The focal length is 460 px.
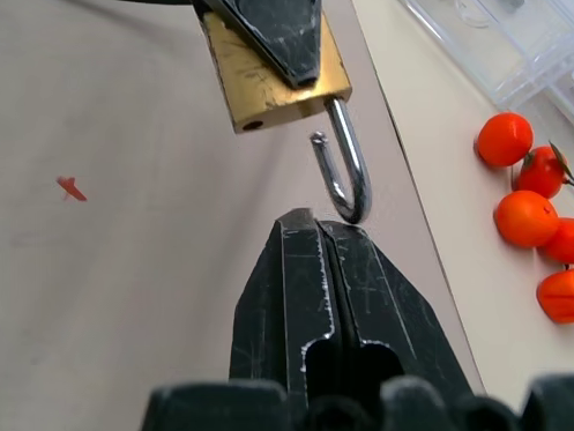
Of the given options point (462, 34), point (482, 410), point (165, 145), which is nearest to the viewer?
point (482, 410)

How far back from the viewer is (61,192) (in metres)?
0.20

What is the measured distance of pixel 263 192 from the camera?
0.820ft

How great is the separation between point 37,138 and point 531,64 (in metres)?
0.36

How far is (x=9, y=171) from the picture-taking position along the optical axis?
0.19 m

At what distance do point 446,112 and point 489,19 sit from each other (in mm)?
86

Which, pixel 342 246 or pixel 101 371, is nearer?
pixel 342 246

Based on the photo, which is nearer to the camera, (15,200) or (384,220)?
(15,200)

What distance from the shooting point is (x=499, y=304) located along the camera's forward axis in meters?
0.31

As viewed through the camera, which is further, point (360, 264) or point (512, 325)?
point (512, 325)

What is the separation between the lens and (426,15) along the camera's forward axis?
1.292 feet

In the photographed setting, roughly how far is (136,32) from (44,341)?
0.17 metres

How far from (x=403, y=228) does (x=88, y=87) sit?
0.20 metres

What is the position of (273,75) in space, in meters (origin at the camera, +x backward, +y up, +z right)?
(-0.077, 0.024, -0.002)

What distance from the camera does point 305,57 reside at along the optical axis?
7.7 centimetres

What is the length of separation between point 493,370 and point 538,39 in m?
0.26

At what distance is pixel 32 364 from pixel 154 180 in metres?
0.10

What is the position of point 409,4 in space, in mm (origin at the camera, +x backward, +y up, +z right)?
(-397, 187, 109)

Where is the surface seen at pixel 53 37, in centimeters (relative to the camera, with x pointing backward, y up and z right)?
(-22.7, 9.1, -11.9)

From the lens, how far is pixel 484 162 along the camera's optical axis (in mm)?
361

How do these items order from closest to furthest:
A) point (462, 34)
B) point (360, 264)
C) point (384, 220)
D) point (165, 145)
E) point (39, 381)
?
1. point (360, 264)
2. point (39, 381)
3. point (165, 145)
4. point (384, 220)
5. point (462, 34)

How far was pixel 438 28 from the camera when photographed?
15.53 inches

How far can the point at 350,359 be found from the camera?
0.207 feet
